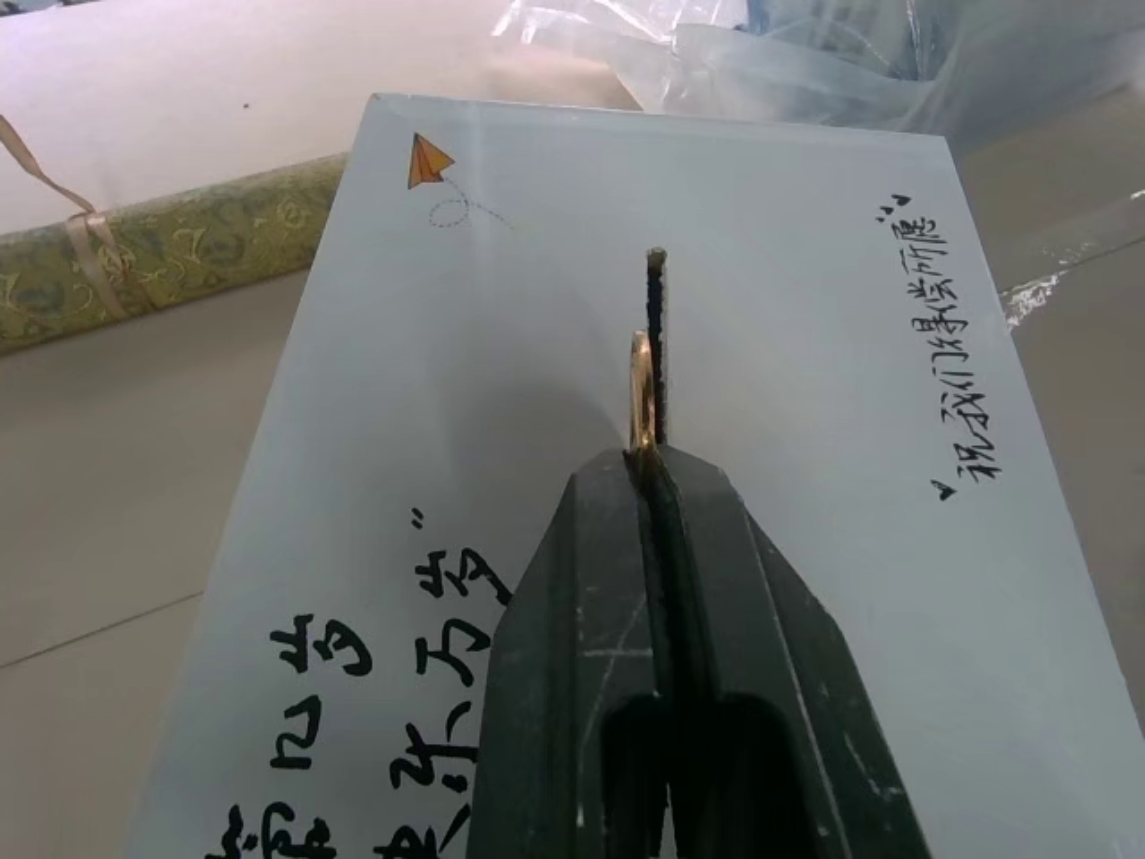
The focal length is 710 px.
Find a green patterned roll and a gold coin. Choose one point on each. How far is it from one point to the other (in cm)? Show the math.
Green patterned roll: pixel (163, 269), depth: about 29.0 cm
Gold coin: pixel (639, 383), depth: about 11.1 cm
Gap in the image plane: about 19.1 cm
Depth gap = 29.0 - 11.1 = 17.9 cm
Straight-line distance = sqrt(gap in the image plane^2 + depth gap^2) = sqrt(19.1^2 + 17.9^2) = 26.2 cm
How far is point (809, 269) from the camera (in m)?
0.15
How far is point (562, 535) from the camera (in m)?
0.08
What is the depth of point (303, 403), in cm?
11.8
